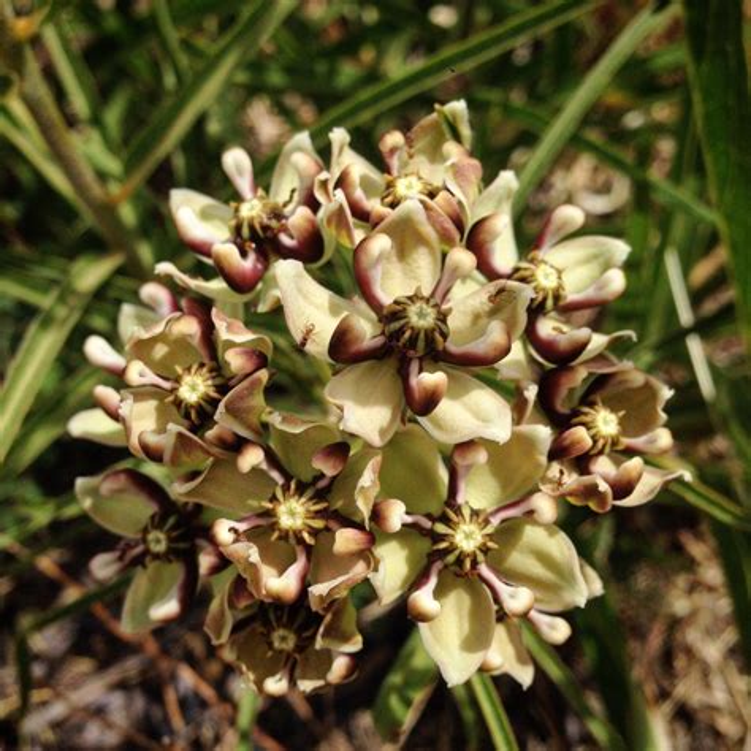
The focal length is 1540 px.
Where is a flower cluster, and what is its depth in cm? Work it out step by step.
Location: (384, 425)
Endpoints: (99, 577), (626, 249)
Apparent size = sqrt((626 - 99)^2 + (577 - 249)^2) = 621 px
Actual size: about 6.1 cm
Distance = focal length * actual size / apparent size = 1540 * 6.1 / 621 = 15.1 cm
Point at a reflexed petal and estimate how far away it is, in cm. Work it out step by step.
Location: (460, 628)
Endpoints: (453, 685), (465, 579)
Apparent size = sqrt((465 - 453)^2 + (685 - 579)^2) = 107 px
Actual size: about 1.0 cm
Distance = focal length * actual size / apparent size = 1540 * 1.0 / 107 = 14.4 cm
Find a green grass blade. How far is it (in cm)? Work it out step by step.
Location: (587, 99)
Endpoints: (515, 208), (653, 10)
Apparent size = sqrt((653 - 515)^2 + (208 - 10)^2) = 241 px
Actual size: about 2.8 cm
Distance = focal length * actual size / apparent size = 1540 * 2.8 / 241 = 17.9 cm
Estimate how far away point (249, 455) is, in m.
0.14
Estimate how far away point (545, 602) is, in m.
0.15
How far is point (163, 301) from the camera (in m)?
0.16
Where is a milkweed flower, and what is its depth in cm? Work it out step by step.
Location: (409, 333)
Endpoints: (279, 263), (507, 415)
Apparent size = sqrt((507 - 279)^2 + (415 - 263)^2) = 274 px
Actual size: about 2.6 cm
Distance = focal length * actual size / apparent size = 1540 * 2.6 / 274 = 14.6 cm
